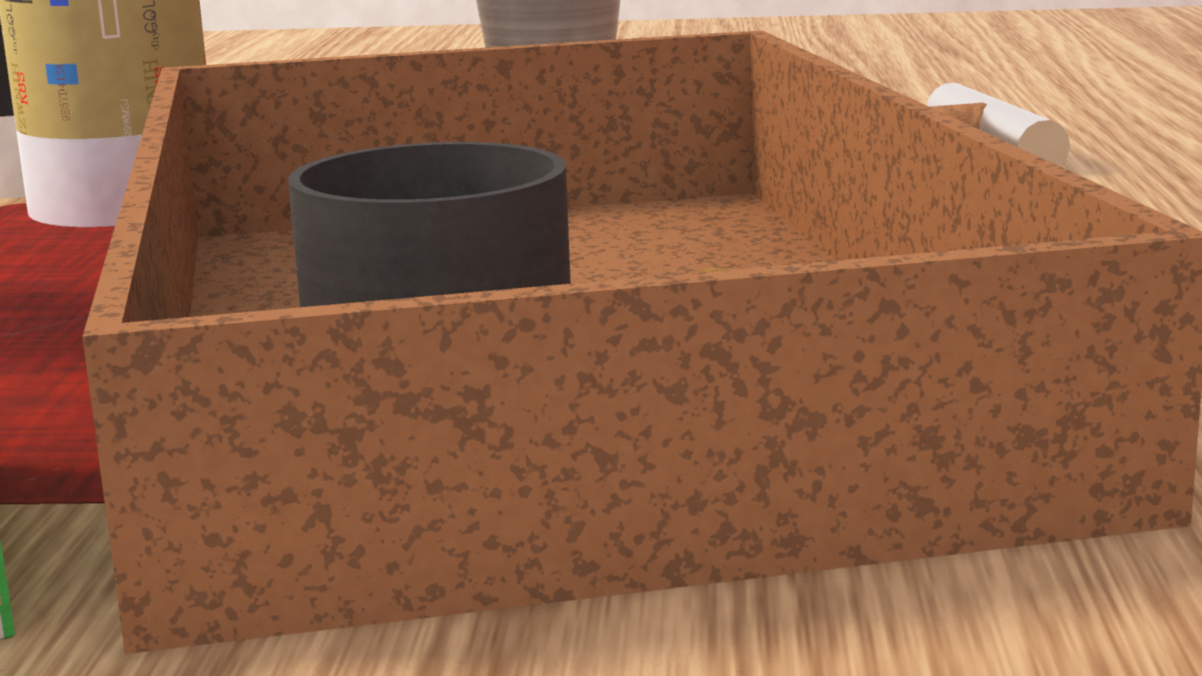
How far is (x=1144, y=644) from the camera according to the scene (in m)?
0.38

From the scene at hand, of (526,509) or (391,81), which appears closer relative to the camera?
(526,509)

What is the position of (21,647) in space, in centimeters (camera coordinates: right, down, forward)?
(-13.2, 7.1, 39.2)

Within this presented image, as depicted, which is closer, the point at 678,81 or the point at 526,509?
the point at 526,509

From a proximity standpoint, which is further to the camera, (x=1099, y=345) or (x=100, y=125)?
(x=100, y=125)

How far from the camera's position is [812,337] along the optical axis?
1.300 feet

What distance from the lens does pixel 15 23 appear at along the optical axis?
2.477ft

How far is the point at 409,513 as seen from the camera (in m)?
0.39

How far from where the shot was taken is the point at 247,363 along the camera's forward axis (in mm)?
372

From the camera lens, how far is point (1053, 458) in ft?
1.37

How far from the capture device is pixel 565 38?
0.88 metres

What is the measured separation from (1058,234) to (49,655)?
0.28m

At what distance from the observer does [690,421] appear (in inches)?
15.61

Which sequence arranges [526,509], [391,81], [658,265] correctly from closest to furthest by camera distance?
[526,509]
[658,265]
[391,81]

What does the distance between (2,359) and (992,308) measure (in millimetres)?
354

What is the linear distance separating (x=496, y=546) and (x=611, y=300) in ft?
0.21

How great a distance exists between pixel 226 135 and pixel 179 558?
0.37m

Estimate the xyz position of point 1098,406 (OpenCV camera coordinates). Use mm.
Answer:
(120, 17, 416)

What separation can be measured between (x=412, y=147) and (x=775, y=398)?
145mm

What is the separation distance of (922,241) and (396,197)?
18.7cm

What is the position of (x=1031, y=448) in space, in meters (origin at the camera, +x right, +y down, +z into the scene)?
(0.104, 0.027, 0.416)

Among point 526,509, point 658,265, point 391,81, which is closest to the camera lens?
point 526,509

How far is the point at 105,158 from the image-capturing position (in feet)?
2.50
